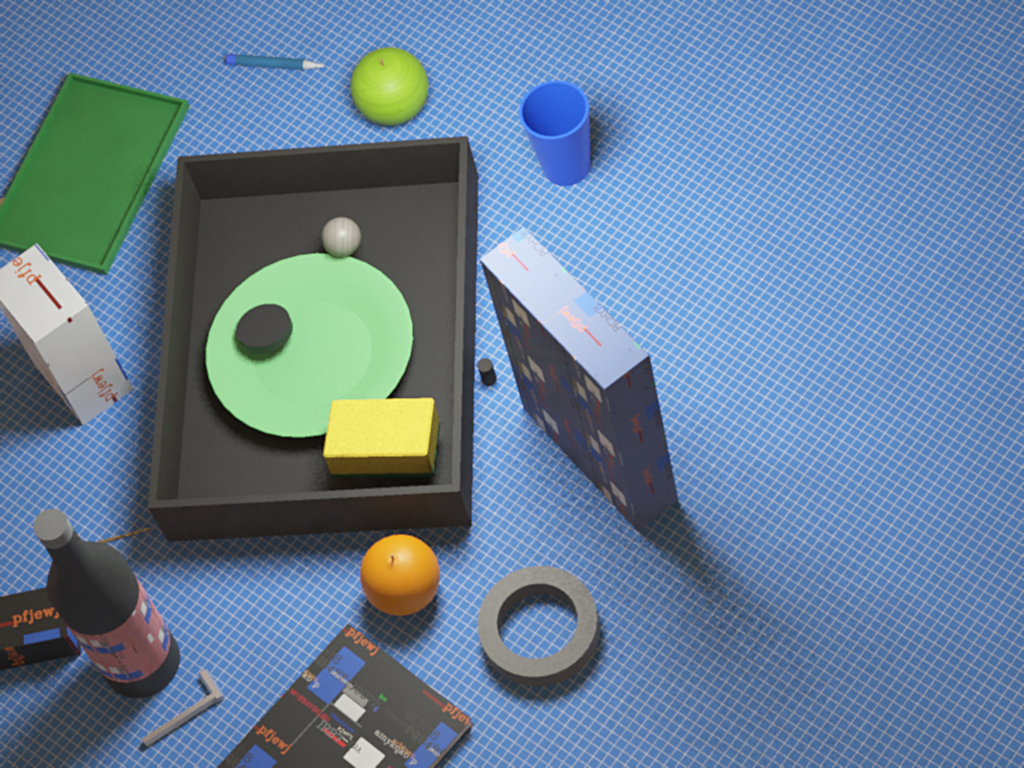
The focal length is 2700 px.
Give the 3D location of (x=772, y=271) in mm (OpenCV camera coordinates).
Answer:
(259, -112, 2679)

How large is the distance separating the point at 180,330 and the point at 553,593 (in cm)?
47.4

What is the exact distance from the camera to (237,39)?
291.2cm

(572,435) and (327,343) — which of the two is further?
(327,343)

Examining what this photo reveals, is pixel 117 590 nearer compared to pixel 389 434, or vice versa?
pixel 117 590

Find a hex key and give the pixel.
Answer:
(190, 711)

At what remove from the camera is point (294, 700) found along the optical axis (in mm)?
2512

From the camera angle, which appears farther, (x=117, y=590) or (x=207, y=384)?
(x=207, y=384)

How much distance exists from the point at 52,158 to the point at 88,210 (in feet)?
0.271

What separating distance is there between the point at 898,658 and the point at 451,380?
52.6cm

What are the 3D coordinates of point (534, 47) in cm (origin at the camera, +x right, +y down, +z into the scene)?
(2.4, -35.6, 285.1)

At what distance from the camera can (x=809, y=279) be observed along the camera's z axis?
266.8 cm

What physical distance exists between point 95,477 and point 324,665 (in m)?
0.329

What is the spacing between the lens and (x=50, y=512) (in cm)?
231.5

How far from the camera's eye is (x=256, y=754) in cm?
249.2

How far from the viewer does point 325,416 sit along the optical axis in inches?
104.47

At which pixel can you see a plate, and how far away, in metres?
[322,347], 2.702 metres

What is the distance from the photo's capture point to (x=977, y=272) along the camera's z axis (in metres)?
2.645

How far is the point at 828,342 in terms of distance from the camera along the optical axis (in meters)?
2.631
